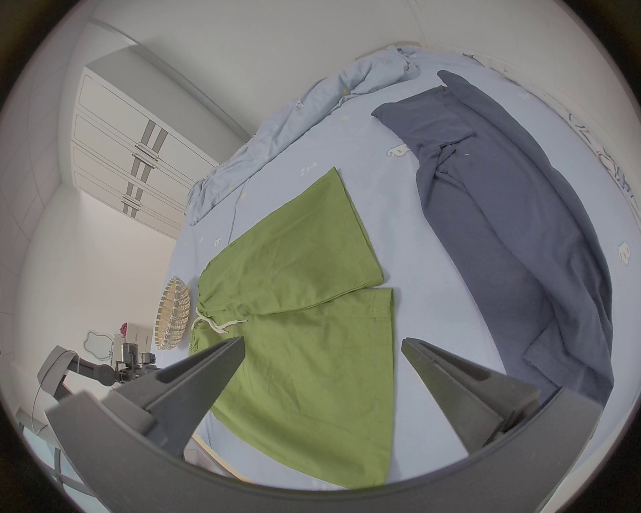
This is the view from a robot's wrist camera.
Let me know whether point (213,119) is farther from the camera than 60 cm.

yes

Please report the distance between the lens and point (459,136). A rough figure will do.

20 cm

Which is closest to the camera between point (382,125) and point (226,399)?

point (226,399)

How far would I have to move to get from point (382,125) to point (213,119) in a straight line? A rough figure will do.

158 cm

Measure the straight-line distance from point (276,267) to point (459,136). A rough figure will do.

38 cm

